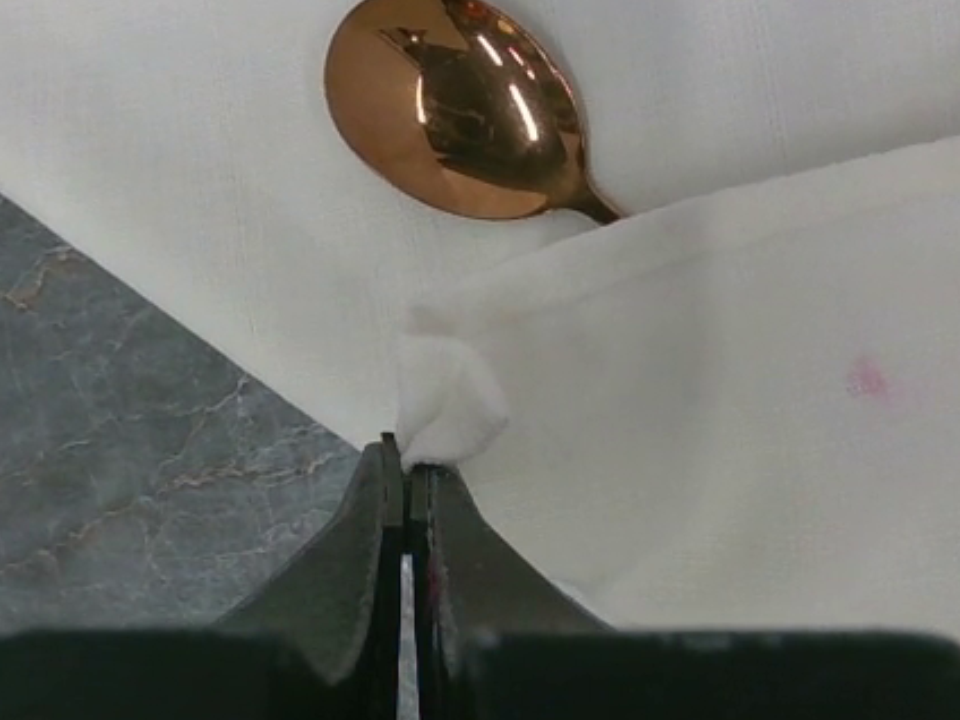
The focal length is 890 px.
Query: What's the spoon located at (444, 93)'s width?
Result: Around 38 millimeters
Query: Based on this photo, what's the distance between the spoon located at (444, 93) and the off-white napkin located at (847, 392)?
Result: Around 95 millimeters
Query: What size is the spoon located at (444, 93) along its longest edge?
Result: Around 54 millimeters
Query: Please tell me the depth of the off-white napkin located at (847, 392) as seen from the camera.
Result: Around 168 millimeters
